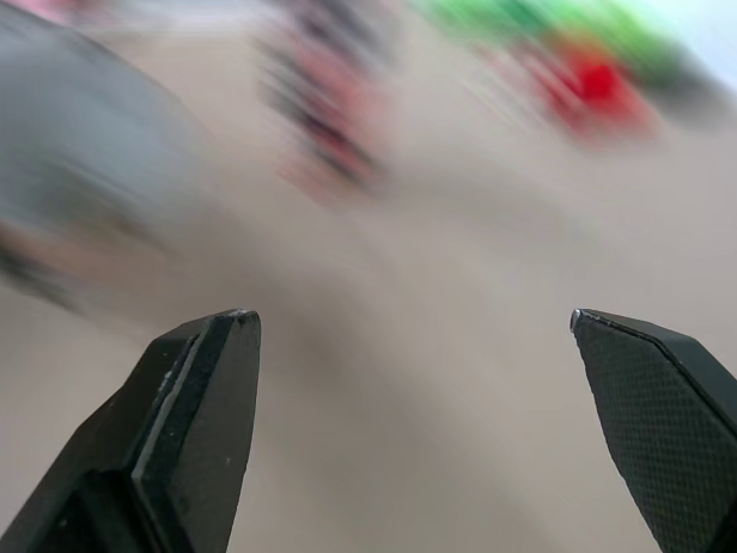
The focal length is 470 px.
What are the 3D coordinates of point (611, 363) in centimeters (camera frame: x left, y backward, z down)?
(-4.6, -8.7, 1.6)

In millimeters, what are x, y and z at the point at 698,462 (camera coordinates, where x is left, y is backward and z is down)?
(-46, -63, 26)

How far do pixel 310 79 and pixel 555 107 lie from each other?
292 mm

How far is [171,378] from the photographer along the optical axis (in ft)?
0.21

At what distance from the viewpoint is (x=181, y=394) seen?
0.06 m

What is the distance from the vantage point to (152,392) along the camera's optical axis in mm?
63

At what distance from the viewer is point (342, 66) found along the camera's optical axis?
0.951 feet

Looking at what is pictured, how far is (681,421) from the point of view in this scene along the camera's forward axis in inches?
2.61

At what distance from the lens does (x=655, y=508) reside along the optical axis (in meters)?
0.07

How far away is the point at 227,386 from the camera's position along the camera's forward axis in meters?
0.08

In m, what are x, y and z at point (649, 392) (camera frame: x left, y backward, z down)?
(-0.046, -0.075, 0.019)

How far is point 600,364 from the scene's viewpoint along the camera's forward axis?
91 millimetres

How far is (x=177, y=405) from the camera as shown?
61mm

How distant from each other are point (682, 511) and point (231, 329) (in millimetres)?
75
